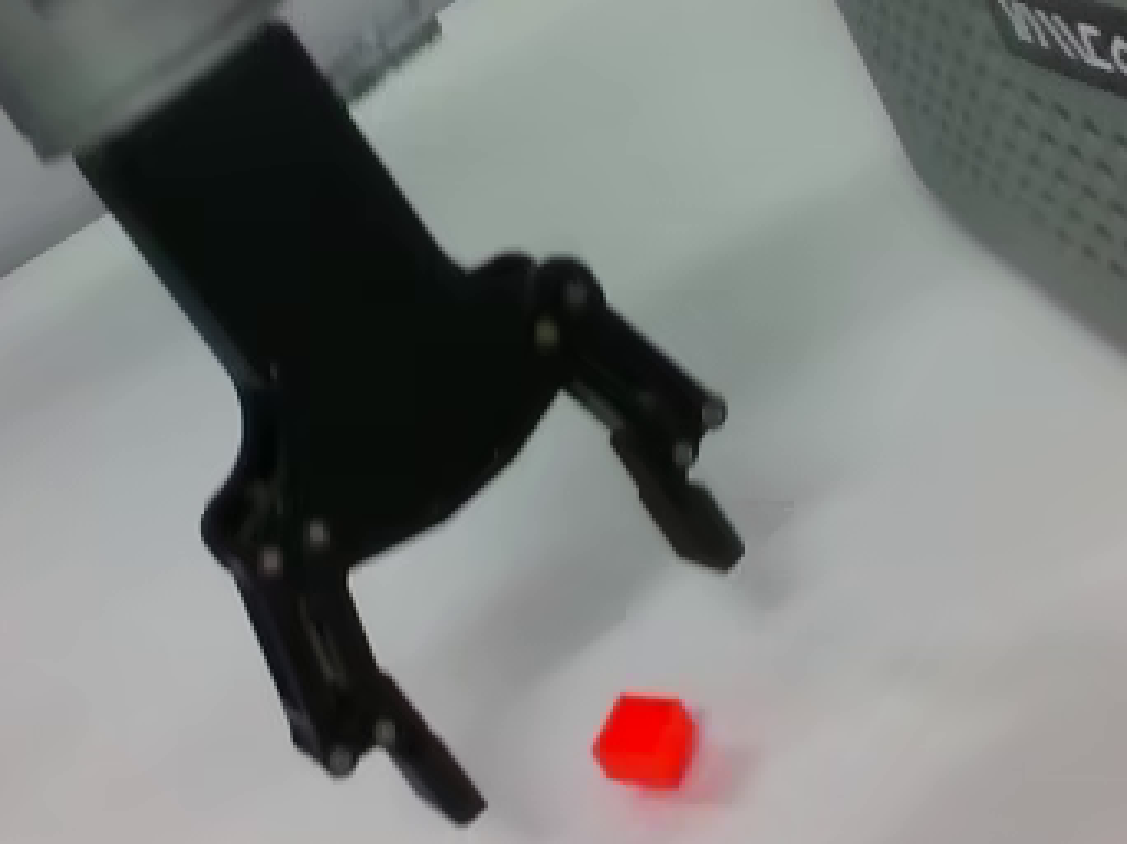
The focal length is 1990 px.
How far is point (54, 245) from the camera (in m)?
0.847
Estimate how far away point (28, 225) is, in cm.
84.0
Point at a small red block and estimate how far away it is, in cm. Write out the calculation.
Pixel: (647, 746)
Edges: (605, 730), (695, 753)
Size in pixels = √((695 - 605)² + (753 - 730)²) = 93 px
Physical size ≈ 1.9 cm
Depth = focal length · physical size / size in pixels = 1990 · 1.9 / 93 = 40.7 cm
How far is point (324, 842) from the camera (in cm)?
45.2
